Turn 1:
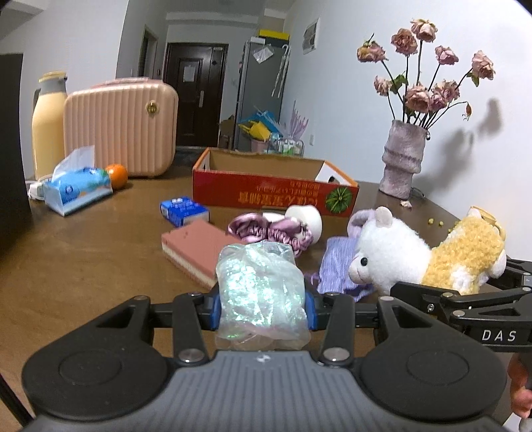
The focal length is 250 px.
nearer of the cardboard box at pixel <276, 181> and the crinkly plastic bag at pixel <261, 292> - The crinkly plastic bag
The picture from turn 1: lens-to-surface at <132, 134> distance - 0.503 meters
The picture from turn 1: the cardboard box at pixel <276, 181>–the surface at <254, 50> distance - 2.933 meters
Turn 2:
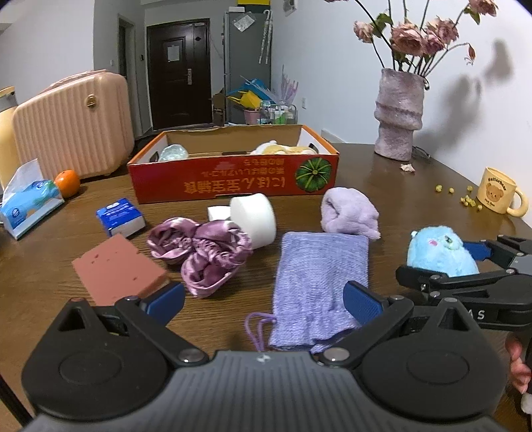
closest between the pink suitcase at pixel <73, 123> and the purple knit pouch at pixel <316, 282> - The purple knit pouch
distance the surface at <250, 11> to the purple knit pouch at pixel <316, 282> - 3.208 meters
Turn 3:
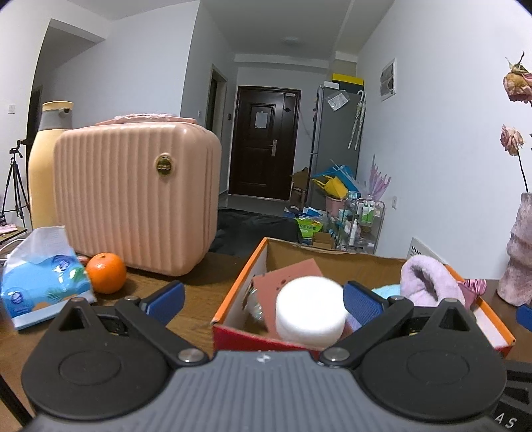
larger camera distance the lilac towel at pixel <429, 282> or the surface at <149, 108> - The surface at <149, 108>
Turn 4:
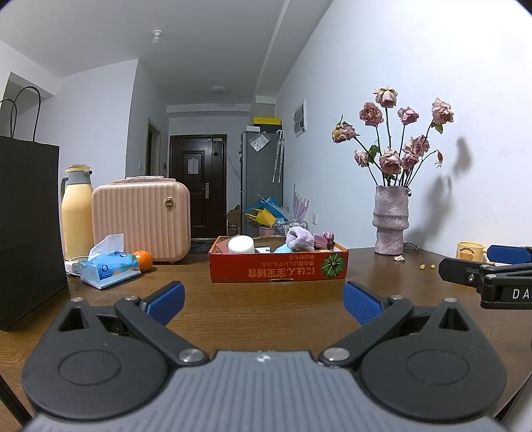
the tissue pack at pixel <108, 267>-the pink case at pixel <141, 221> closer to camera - The tissue pack
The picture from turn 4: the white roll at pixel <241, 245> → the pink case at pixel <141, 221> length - 0.318 meters
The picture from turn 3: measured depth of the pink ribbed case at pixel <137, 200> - 0.324 meters
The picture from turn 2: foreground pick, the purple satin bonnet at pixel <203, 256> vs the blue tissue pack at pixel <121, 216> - The purple satin bonnet
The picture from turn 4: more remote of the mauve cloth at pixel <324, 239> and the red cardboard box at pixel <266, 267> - The mauve cloth
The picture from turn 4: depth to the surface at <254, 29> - 2.095 meters
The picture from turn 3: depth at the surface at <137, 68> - 2.196 meters
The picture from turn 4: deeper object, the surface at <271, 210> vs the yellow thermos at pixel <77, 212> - The surface at <271, 210>
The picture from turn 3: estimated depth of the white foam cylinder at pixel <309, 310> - 0.179 meters
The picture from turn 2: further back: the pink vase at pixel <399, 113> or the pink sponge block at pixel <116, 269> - The pink vase
